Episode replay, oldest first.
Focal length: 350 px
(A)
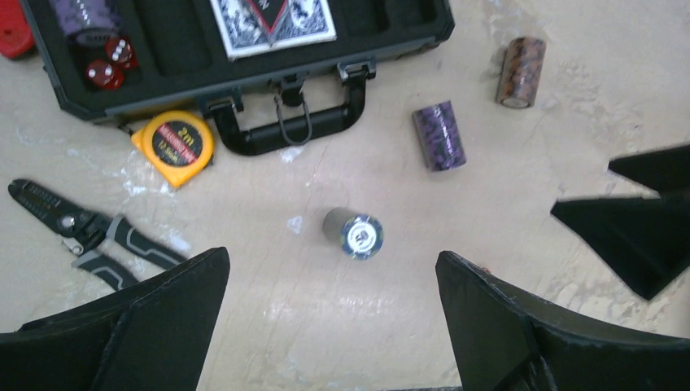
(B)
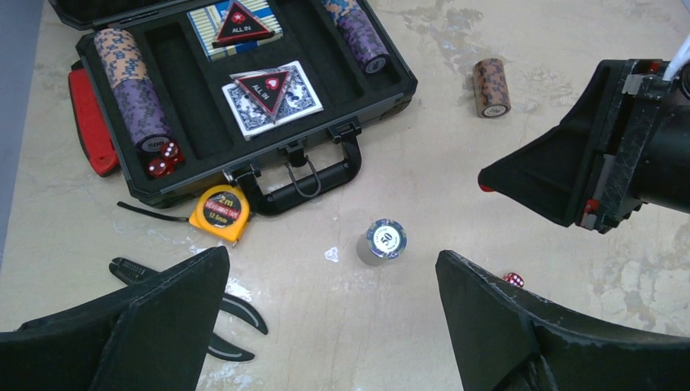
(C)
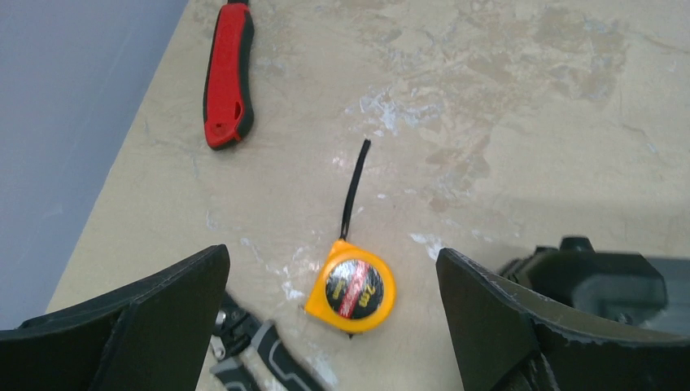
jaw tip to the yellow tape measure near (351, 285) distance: 4 inches.
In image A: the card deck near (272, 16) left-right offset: Left 2 inches.
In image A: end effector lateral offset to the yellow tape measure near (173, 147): Left 6 inches.
